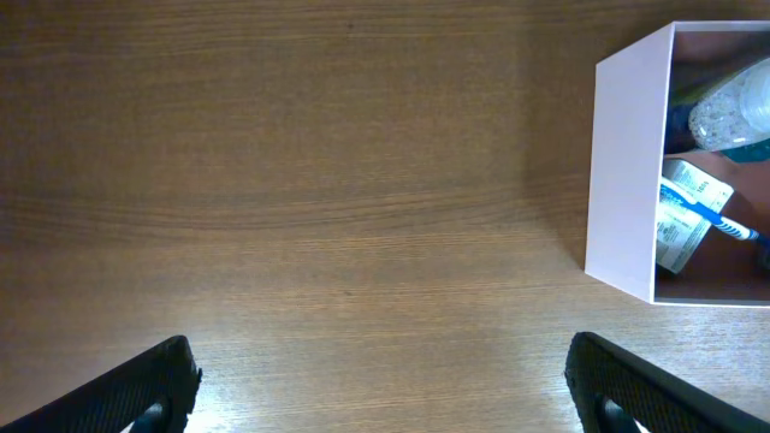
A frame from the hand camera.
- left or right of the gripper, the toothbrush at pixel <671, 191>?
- Right
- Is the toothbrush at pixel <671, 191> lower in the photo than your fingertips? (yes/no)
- No
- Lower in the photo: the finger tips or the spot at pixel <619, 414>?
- The spot at pixel <619, 414>
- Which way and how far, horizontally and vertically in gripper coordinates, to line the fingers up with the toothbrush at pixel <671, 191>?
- Right by 9.5 inches and down by 2.1 inches
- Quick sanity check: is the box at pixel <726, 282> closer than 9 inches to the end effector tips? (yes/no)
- No
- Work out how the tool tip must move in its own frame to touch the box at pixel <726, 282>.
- Right by 11.8 inches, down by 5.1 inches and forward by 8.3 inches
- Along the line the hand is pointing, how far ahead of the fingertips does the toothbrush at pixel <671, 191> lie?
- Around 9.3 inches
